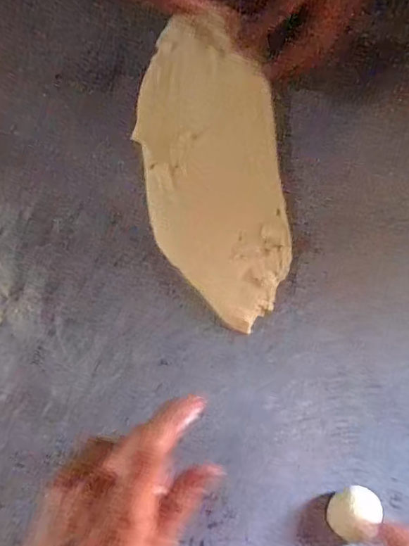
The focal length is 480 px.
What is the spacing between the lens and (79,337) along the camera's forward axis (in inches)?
14.11

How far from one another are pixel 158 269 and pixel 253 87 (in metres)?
0.183

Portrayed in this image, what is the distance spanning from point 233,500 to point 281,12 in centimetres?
38.8

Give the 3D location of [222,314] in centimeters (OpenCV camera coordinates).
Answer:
(1.4, 3.0, 35.9)

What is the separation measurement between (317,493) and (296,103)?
1.023 feet

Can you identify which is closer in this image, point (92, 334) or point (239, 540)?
point (239, 540)

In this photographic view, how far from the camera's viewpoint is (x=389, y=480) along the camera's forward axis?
32.9cm

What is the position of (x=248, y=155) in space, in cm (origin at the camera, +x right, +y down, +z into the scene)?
(3.7, -9.9, 40.2)

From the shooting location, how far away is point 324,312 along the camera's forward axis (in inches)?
14.14

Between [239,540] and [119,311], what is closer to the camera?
[239,540]

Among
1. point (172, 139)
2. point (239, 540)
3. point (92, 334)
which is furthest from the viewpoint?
point (172, 139)

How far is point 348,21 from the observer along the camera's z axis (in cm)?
41.6

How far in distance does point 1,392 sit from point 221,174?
0.232 meters

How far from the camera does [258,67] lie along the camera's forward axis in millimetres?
419

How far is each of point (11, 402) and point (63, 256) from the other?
0.364ft

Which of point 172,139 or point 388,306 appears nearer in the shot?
point 388,306

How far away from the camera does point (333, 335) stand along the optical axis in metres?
0.353

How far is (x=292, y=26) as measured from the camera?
414 millimetres

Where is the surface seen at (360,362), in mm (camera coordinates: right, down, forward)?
(113, 64, 350)

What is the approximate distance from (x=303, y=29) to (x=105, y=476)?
0.383 meters

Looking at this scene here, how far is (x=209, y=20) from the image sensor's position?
0.431 metres

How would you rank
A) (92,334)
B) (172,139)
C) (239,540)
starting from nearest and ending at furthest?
1. (239,540)
2. (92,334)
3. (172,139)

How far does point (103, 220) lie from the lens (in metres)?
0.392
